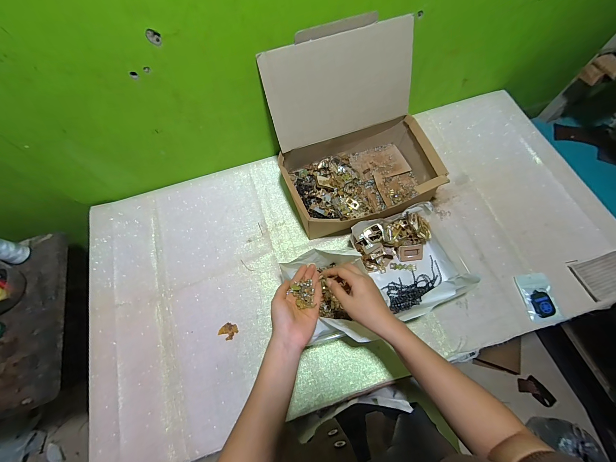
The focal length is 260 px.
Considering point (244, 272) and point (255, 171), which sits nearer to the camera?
point (244, 272)

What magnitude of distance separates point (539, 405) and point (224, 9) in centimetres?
159.4

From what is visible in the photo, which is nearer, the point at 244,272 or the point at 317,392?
the point at 317,392

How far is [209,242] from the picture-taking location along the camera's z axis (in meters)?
0.638

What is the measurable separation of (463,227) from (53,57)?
82.0cm

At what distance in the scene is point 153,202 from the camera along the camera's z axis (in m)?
0.673

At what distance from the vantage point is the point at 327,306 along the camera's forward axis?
527 mm

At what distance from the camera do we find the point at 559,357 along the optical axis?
1.042 metres

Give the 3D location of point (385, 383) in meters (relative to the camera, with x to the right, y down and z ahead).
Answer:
(0.151, 0.298, 0.509)

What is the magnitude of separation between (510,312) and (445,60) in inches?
23.29

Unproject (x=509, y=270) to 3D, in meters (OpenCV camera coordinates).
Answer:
(0.441, 0.087, 0.573)

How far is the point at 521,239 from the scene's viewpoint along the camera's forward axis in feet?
1.983

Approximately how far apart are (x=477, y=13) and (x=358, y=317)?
2.190 feet

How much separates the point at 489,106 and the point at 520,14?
0.680 ft

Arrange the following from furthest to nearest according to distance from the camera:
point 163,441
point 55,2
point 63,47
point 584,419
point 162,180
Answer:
point 584,419 > point 162,180 > point 163,441 > point 63,47 > point 55,2

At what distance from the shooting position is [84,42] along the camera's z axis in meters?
0.395

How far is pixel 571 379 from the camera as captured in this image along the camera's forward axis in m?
1.022

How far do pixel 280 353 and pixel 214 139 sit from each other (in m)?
0.499

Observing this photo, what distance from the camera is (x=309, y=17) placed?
0.451 metres

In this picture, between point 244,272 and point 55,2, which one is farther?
point 244,272

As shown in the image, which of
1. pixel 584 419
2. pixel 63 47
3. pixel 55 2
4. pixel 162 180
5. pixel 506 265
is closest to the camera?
pixel 55 2

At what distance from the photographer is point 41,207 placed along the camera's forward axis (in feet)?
2.089

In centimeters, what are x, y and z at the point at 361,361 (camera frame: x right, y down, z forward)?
(10.7, 26.2, 52.6)
